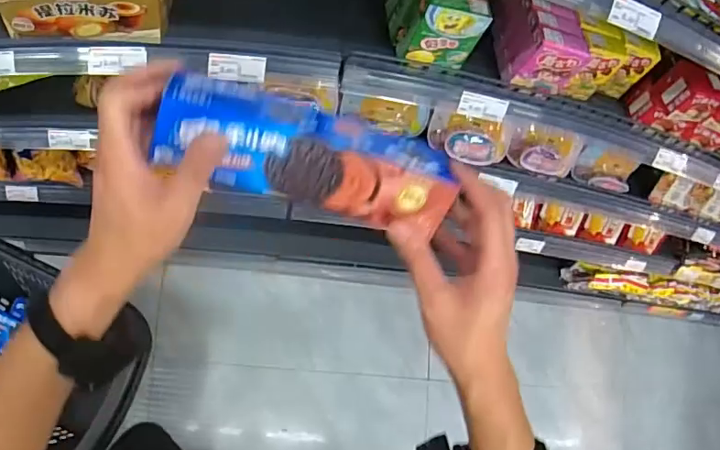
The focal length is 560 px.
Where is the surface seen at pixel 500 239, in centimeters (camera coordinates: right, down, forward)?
(10.1, 0.8, 39.4)

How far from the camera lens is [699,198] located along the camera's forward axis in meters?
1.277

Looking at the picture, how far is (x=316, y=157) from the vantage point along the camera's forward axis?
1.215ft

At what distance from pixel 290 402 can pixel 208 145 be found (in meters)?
1.331

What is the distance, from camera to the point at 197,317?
4.983 ft

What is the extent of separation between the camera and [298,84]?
0.967 meters

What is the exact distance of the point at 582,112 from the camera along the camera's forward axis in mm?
925

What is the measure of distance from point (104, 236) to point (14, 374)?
0.118 m

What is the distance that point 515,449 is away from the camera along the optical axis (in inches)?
16.11

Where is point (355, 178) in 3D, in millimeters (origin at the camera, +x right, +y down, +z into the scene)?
(-3, -32, 384)

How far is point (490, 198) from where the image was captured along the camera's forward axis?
396mm

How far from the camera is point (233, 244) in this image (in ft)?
4.838

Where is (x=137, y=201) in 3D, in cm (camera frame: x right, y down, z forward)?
(-13.7, -1.7, 33.1)

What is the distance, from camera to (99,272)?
0.341 meters

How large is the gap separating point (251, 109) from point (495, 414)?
28.4cm
